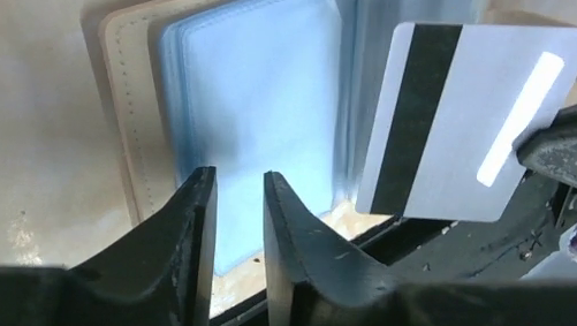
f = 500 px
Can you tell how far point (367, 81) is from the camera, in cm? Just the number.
18.0
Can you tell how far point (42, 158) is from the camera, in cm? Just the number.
12.3
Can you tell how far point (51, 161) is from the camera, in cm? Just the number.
12.6
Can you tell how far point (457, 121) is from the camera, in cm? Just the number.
16.5
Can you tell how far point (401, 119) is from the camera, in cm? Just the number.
16.5
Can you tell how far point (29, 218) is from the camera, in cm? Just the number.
13.0
